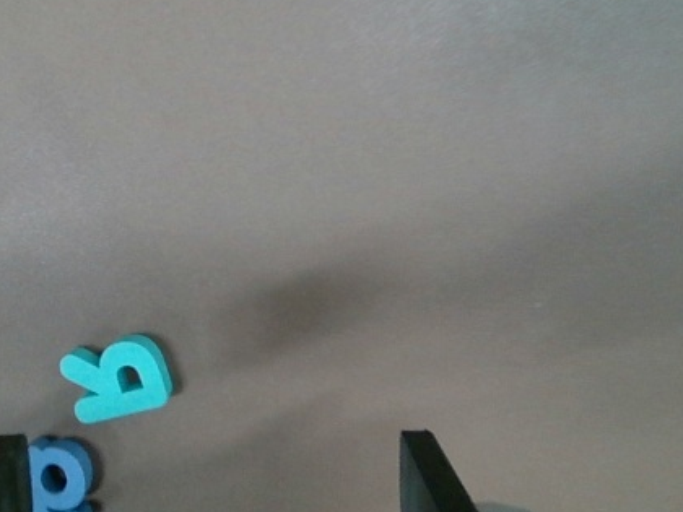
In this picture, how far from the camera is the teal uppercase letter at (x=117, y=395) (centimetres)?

Close to 21.4 cm.

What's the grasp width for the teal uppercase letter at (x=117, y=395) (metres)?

The teal uppercase letter at (x=117, y=395): about 0.030 m.

